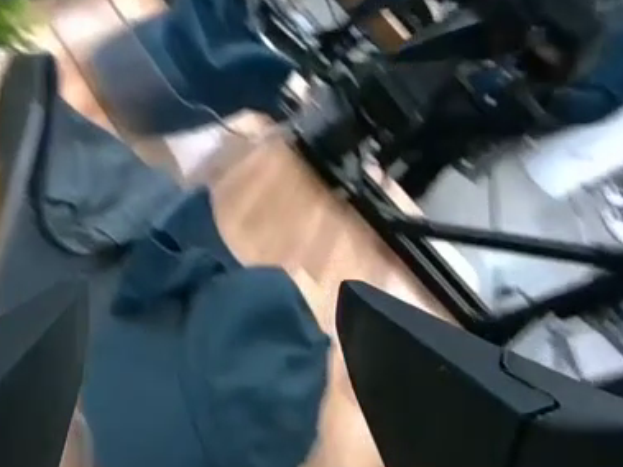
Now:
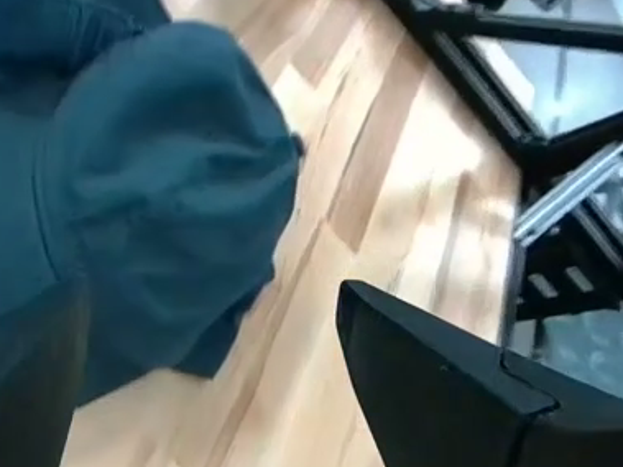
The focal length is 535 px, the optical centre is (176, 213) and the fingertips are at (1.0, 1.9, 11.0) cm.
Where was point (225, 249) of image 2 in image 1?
[294, 421]
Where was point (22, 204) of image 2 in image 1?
[175, 394]
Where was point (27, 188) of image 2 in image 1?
[176, 382]
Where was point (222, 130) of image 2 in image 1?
[287, 337]
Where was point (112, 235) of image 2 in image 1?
[234, 416]
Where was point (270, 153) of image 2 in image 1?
[316, 350]
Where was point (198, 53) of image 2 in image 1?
[271, 290]
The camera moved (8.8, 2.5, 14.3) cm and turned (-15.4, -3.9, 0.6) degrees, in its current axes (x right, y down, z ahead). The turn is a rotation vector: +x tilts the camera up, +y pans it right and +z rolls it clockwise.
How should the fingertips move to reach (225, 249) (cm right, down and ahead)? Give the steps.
Same point in image 1: (294, 421)
Lens distortion: small
Without the rotation = (294, 421) rotated by (15.4, 3.9, -0.6) degrees = (326, 268)
Shift in x = 326 - 225 = 101 px
Pixels from centre = 326 - 176 = 150 px
Depth = (focal length * move right - pixels from centre * move ahead) / shift = (535 * 8.8 - 150 * 14.3) / 101 = (4708 - 2145) / 101 = 2563 / 101 = 25.4 cm
Right of the camera = (x - centre x) * depth / focal length = (225 - 176) * 25.4 / 535 = 2.3 cm
Down from the camera = (y - centre y) * depth / focal length = (249 - 213) * 25.4 / 535 = 1.7 cm
From the fingertips = (right, down, depth) - fingertips = (2.3, 1.7, 25.4) - (1.0, 1.9, 11.0) = (1.3, -0.2, 14.4) cm
Between the fingers? no
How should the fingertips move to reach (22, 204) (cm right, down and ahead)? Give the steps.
Same point in image 1: (175, 394)
Lens distortion: small
Without the rotation = (175, 394) rotated by (15.4, 3.9, -0.6) degrees = (212, 244)
Shift in x = 212 - 22 = 190 px
Pixels from centre = 212 - 176 = 36 px
Depth = (focal length * move right - pixels from centre * move ahead) / shift = (535 * 8.8 - 36 * 14.3) / 190 = (4708 - 514.8) / 190 = 4193.2 / 190 = 22.1 cm
Right of the camera = (x - centre x) * depth / focal length = (22 - 176) * 22.1 / 535 = -6.4 cm
Down from the camera = (y - centre y) * depth / focal length = (204 - 213) * 22.1 / 535 = -0.4 cm
From the fingertips = (right, down, depth) - fingertips = (-6.4, -0.4, 22.1) - (1.0, 1.9, 11.0) = (-7.4, -2.3, 11.1) cm
Between the fingers? no
